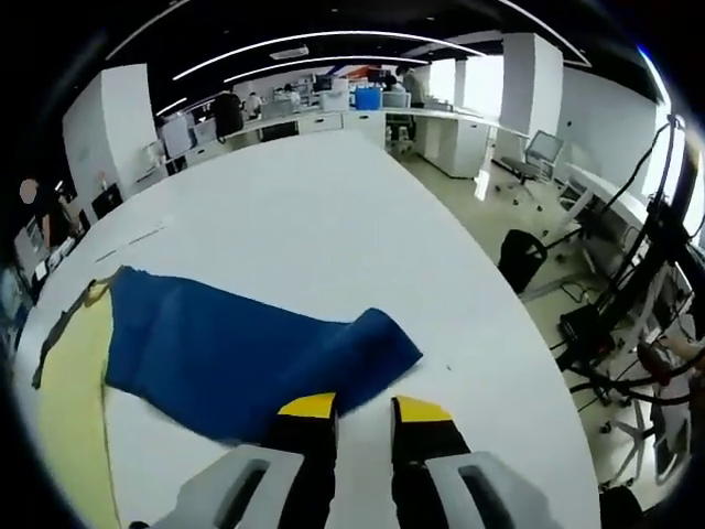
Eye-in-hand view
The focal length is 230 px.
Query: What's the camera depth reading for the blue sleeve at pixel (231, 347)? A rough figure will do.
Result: about 0.16 m
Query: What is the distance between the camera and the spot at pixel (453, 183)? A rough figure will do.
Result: about 2.30 m
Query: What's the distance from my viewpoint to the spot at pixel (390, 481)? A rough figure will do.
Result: about 0.10 m
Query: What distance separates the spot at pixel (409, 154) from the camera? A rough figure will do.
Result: about 3.09 m
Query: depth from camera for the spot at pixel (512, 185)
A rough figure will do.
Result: about 2.24 m
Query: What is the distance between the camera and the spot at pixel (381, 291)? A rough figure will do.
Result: about 0.21 m
